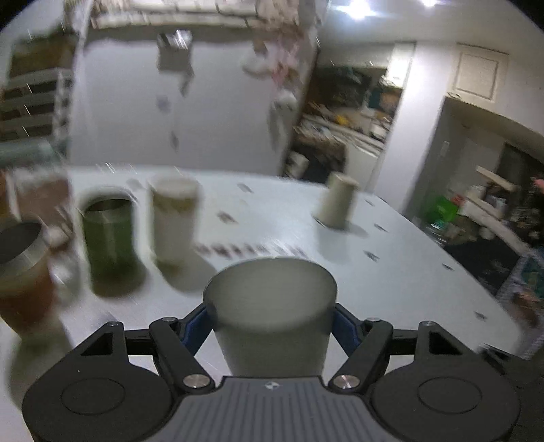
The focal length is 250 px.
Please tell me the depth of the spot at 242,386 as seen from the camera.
That's 2.3 in.

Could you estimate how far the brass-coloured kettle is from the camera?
I can't answer that: there isn't a brass-coloured kettle in the photo.

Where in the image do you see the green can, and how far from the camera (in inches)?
108,234, 8.9 in

